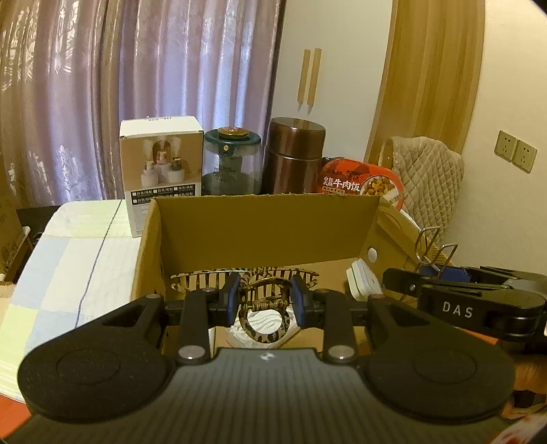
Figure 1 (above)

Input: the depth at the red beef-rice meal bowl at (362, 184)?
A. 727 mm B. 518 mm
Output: B
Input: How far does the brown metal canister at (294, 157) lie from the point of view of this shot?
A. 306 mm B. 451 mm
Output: B
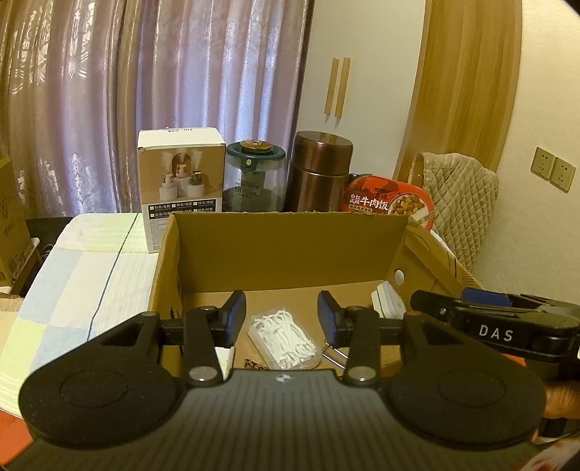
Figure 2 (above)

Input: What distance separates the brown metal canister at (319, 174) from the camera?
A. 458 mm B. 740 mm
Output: A
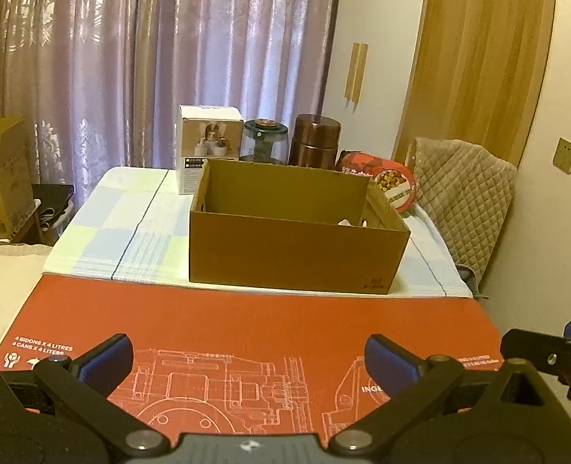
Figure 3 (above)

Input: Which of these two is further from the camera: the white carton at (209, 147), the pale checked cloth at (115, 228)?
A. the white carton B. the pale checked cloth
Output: A
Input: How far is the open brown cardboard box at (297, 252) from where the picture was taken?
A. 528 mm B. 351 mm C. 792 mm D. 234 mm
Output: A
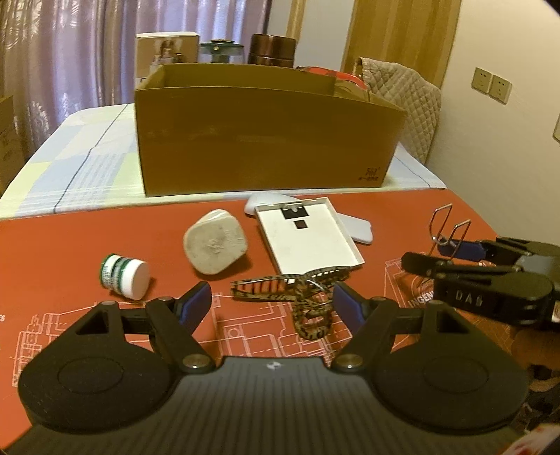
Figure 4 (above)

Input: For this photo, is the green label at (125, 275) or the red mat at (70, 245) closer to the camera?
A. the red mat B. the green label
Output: B
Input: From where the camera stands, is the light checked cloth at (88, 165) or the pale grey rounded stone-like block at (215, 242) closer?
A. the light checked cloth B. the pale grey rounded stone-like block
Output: B
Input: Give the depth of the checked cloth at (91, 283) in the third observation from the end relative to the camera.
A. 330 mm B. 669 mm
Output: A
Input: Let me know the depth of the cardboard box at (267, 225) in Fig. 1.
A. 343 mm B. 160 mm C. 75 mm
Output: A
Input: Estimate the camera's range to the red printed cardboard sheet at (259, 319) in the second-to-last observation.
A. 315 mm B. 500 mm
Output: B
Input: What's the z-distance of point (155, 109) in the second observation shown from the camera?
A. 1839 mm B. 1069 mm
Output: B
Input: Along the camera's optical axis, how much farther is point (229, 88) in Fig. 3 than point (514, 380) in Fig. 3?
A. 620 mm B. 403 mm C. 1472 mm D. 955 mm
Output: C
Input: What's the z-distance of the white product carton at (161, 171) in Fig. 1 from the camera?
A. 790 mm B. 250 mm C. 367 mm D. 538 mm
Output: C
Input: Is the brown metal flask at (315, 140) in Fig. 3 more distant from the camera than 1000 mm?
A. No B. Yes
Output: A
